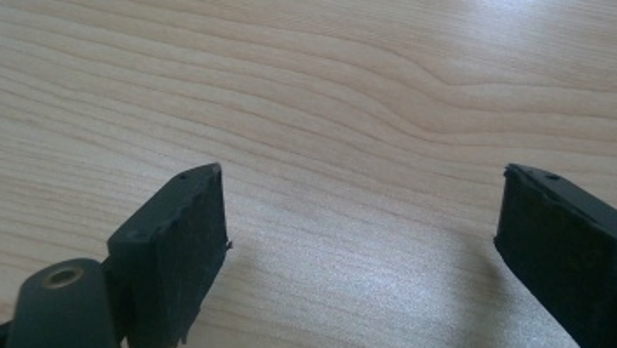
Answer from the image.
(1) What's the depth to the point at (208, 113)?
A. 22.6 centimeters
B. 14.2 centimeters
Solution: B
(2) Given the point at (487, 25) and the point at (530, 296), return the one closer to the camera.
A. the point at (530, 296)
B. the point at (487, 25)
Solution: A
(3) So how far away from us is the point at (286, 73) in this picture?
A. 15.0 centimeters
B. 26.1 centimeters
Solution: A
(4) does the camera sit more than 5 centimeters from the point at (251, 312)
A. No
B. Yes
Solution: B
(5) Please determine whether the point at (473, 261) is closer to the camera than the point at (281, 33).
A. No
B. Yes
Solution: B
